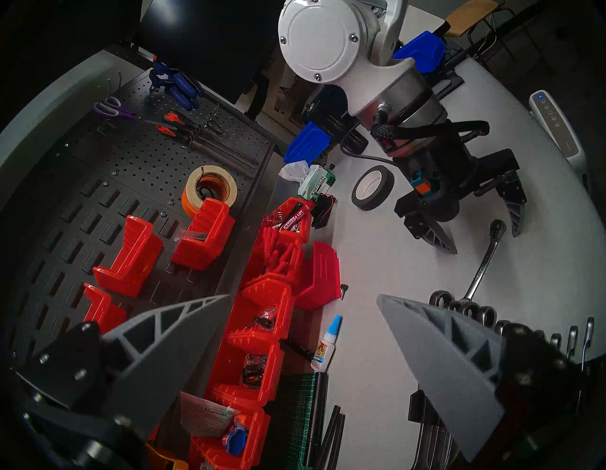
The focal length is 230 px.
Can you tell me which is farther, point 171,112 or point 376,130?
point 171,112

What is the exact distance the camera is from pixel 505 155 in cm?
19.9

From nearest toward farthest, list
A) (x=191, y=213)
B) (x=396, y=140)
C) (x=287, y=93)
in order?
(x=396, y=140) → (x=191, y=213) → (x=287, y=93)

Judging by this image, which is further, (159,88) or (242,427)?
(159,88)

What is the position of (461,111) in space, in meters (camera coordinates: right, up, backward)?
(0.324, 0.253, -0.414)

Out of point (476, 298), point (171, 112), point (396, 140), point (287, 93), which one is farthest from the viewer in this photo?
point (287, 93)

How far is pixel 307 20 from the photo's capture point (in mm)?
161

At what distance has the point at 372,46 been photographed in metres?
0.17

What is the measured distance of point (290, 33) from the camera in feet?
0.57

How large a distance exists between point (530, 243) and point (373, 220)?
30.0 cm

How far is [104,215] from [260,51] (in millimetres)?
559

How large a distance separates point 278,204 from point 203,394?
549 mm

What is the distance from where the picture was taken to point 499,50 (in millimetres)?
1330

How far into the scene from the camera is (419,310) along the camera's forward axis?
81 mm

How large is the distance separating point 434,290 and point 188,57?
0.80 meters

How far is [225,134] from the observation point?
0.74 metres

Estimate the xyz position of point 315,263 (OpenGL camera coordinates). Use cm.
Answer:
(2.9, -5.7, -47.8)

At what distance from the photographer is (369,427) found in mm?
285

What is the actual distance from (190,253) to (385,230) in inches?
15.31

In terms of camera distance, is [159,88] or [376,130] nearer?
[376,130]

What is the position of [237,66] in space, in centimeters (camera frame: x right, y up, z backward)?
(-17.8, 46.5, -57.6)

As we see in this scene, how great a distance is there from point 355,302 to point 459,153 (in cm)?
31.0

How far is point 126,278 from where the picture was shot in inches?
12.34
